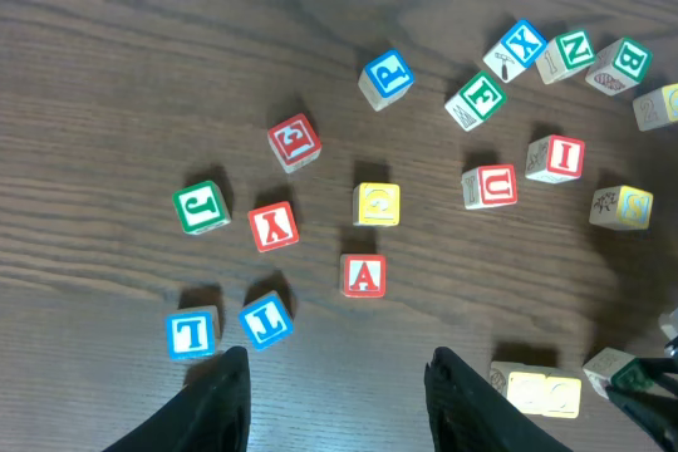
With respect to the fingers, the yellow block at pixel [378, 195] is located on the right.
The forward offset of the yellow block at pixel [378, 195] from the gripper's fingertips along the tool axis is twenty-one centimetres.
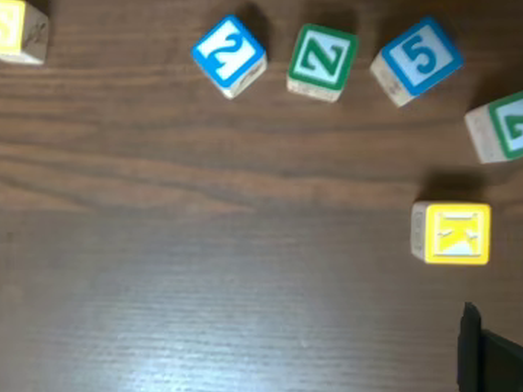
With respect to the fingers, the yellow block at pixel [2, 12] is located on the left.
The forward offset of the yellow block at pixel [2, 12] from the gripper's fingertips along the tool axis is twenty-two centimetres.
